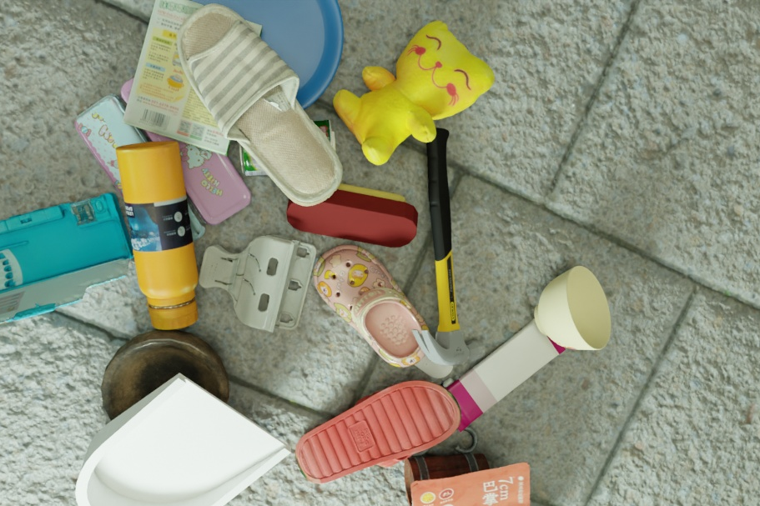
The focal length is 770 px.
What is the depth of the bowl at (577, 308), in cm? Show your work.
Edge pixels: (576, 266), (576, 350)
True size across the line of sight ≈ 11.7 cm
Size in the image = 350 − 266 = 84 px
Depth = focal length × true size / size in the image = 770 × 11.7 / 84 = 107.2 cm
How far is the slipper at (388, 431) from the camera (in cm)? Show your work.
Edge pixels: (298, 462), (454, 398)
True size across the line of sight ≈ 23.7 cm
Size in the image = √((454 − 298)² + (462 − 398)²) = 169 px
Depth = focal length × true size / size in the image = 770 × 23.7 / 169 = 108.0 cm
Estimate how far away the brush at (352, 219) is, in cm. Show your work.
Edge pixels: (289, 202), (416, 225)
True size across the line of sight ≈ 17.2 cm
Size in the image = √((416 − 289)² + (225 − 202)²) = 129 px
Depth = focal length × true size / size in the image = 770 × 17.2 / 129 = 102.7 cm
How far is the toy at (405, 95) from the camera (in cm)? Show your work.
Edge pixels: (361, 150), (486, 63)
True size across the line of sight ≈ 19.7 cm
Size in the image = √((486 − 361)² + (150 − 63)²) = 152 px
Depth = focal length × true size / size in the image = 770 × 19.7 / 152 = 99.8 cm
